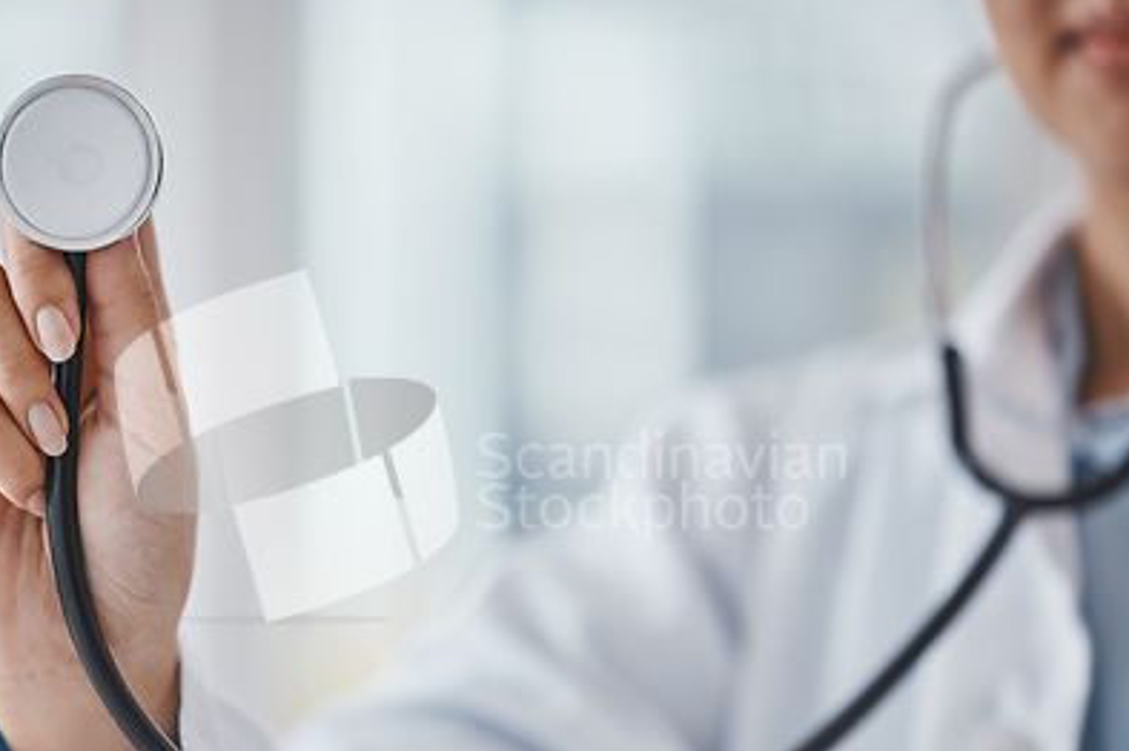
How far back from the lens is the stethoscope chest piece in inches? About 20.5 inches
